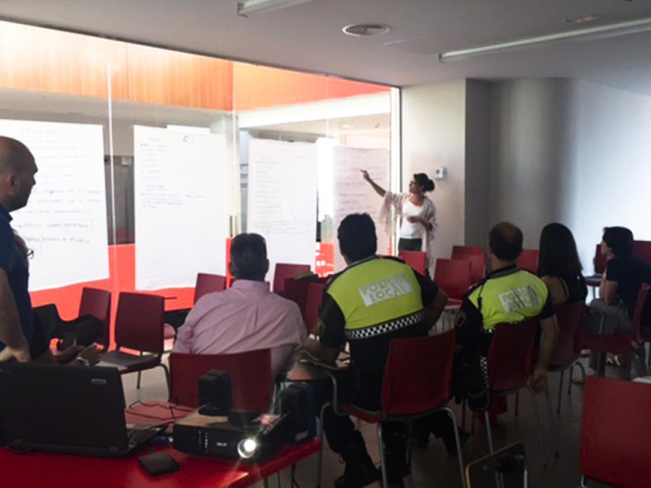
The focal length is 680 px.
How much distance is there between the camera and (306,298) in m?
4.77

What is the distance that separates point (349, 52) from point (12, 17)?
2895 millimetres

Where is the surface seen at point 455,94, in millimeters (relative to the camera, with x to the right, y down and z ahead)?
(1591, -1830, 8219)

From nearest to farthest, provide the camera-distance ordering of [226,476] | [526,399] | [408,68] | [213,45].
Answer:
[226,476]
[526,399]
[213,45]
[408,68]

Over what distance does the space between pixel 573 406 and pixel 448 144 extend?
4.33 meters

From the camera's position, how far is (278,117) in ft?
24.7

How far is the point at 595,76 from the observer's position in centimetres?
811

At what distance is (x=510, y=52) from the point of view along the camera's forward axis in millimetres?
6524

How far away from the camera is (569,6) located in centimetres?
491

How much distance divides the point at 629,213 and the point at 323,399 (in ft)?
25.6

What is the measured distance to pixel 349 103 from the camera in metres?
8.38

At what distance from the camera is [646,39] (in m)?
6.05

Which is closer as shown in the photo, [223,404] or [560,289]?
[223,404]

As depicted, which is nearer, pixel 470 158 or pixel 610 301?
pixel 610 301

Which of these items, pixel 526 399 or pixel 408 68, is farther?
pixel 408 68

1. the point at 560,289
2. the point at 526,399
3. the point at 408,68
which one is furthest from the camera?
the point at 408,68

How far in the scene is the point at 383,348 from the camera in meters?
3.20

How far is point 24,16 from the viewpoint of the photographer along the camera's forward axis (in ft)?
17.0

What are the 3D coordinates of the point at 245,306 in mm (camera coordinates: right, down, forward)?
(-367, 290, 3139)

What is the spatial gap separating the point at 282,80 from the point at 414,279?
478 cm

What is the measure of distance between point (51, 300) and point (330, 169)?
364cm

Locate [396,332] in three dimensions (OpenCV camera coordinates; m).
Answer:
(0.34, 0.42, 3.21)

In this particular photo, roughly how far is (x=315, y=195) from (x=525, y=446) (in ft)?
14.8
